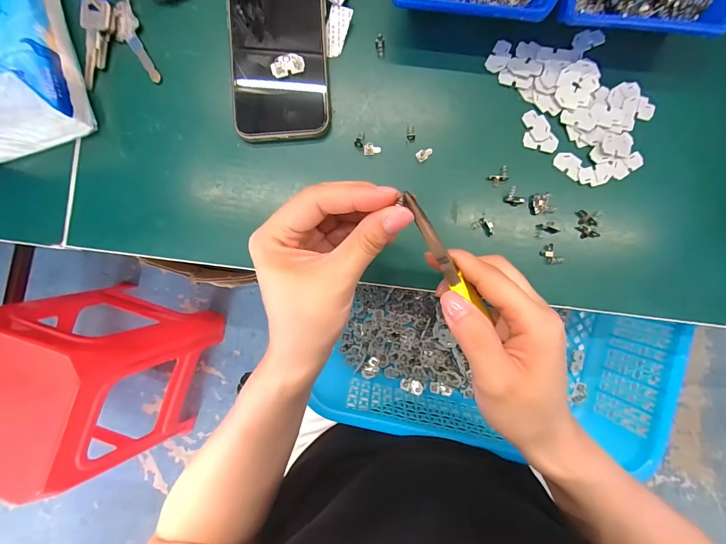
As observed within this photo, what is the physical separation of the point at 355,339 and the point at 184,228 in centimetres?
21.9

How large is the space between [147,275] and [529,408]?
1122mm

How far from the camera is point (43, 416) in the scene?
599mm

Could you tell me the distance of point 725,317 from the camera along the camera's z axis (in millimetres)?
271

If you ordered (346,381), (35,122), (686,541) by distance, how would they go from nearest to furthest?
1. (686,541)
2. (35,122)
3. (346,381)

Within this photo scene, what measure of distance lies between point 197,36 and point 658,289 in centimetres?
43.7

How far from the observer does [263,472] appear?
0.881ft

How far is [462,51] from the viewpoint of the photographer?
0.958 feet

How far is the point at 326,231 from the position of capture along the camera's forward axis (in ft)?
0.760

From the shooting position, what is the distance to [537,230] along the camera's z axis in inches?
11.23

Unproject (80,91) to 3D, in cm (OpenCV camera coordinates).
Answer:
(-23.2, -14.8, 29.1)

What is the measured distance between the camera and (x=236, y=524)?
269mm

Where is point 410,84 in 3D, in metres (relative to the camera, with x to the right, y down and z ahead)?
(0.039, -0.156, 0.293)

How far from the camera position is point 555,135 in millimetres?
284

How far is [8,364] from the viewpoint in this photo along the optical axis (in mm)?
596

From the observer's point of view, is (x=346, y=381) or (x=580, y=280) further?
(x=346, y=381)

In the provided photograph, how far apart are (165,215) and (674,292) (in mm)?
424

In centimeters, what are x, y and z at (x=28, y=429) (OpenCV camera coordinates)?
(-56.7, 26.8, 59.9)

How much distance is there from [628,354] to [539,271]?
19.2cm

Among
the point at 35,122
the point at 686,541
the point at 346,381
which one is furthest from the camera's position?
the point at 346,381

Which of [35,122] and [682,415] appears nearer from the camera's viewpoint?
[35,122]

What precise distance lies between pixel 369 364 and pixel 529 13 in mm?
350
